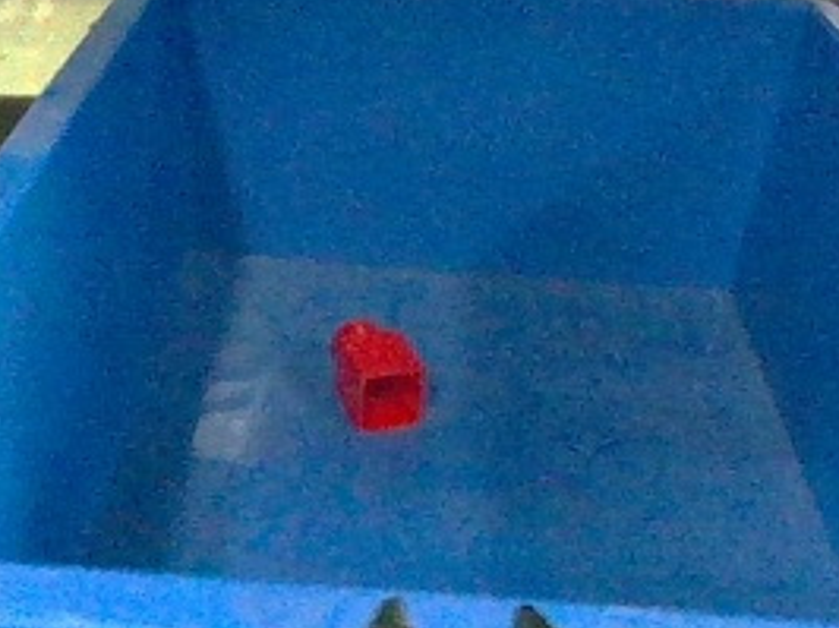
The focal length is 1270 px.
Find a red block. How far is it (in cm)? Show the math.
Location: (376, 367)
Opposite edges: (378, 326), (378, 430)
Span in pixels = 430 − 326 = 104 px
Real span ≈ 5.3 cm
Distance = focal length × real span ÷ span in pixels = 1270 × 5.3 ÷ 104 = 64.7 cm
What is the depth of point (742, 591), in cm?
52.2
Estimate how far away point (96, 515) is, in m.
0.527
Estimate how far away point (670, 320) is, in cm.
71.7
